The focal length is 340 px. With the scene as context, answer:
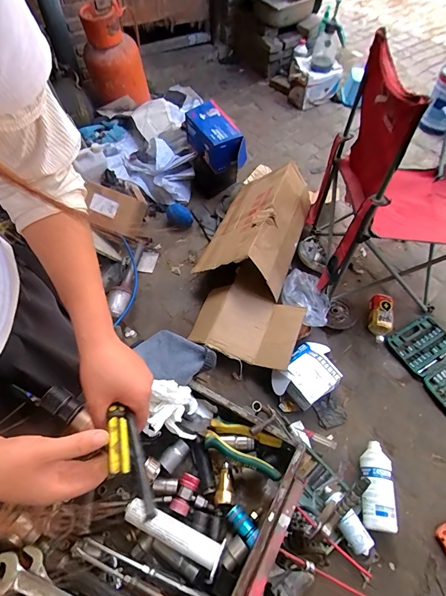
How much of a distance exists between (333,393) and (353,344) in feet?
0.80

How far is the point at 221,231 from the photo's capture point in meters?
1.62

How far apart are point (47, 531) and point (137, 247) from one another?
1.30m

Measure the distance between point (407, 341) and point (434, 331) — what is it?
13.1 cm

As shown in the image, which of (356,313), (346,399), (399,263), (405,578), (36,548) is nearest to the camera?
(36,548)

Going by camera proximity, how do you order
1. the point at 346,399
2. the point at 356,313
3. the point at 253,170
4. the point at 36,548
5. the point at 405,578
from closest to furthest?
the point at 36,548, the point at 405,578, the point at 346,399, the point at 356,313, the point at 253,170

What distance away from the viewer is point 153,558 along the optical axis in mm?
483

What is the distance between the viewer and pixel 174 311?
1.49 metres

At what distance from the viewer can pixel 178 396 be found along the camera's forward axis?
0.54 m

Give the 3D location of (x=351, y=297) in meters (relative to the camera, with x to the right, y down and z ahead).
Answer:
(0.572, -0.001, 1.491)

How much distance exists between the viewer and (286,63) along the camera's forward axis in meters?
2.27

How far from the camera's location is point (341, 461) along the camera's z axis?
1.15 metres

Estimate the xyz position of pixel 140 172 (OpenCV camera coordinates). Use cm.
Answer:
(-44.1, -66.4, 178.7)

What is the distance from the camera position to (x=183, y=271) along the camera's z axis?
1620mm

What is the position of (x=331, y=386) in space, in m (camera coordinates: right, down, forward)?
(0.394, 0.320, 1.220)

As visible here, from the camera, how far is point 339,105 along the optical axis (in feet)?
7.76

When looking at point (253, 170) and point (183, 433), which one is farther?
point (253, 170)

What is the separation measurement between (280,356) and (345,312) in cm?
42.8

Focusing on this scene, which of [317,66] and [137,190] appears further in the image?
[317,66]

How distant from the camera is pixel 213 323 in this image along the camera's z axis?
1381mm

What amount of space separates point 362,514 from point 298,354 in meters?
0.53

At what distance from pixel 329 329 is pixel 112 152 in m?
1.44

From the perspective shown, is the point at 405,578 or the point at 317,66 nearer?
the point at 405,578
